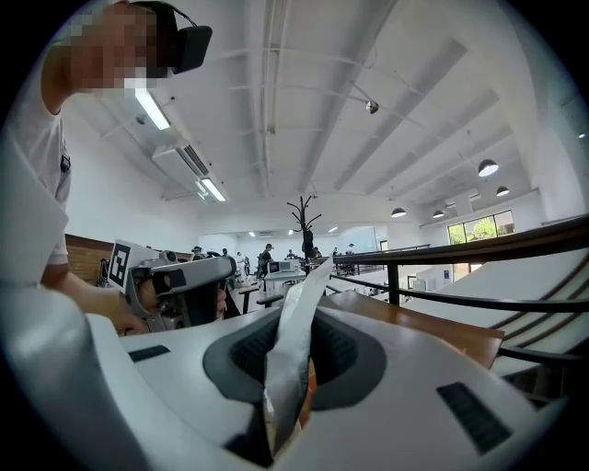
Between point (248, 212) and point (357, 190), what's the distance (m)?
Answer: 5.00 m
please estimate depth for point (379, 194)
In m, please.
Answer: 6.02 m
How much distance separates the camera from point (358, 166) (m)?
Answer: 4.23 m
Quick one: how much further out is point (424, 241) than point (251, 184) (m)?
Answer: 1.93 m
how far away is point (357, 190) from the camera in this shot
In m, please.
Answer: 6.03 m
